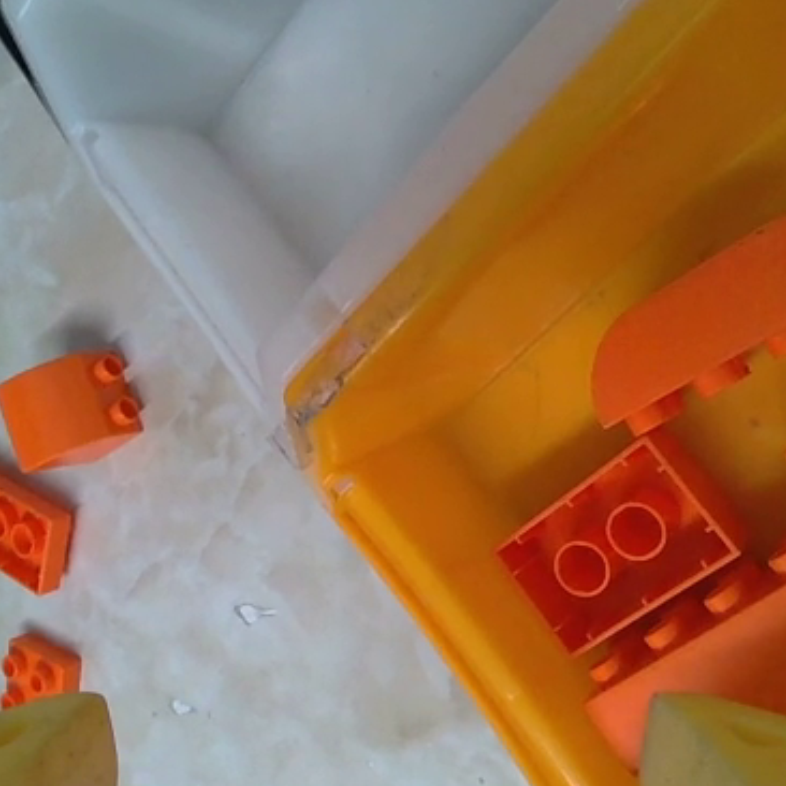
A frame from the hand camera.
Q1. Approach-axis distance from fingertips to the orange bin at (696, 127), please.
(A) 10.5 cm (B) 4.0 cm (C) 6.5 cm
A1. A

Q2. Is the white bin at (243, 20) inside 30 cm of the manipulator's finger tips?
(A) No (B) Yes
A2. B

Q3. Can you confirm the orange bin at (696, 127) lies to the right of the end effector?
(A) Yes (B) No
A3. A

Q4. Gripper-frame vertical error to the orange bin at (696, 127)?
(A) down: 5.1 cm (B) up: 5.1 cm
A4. B

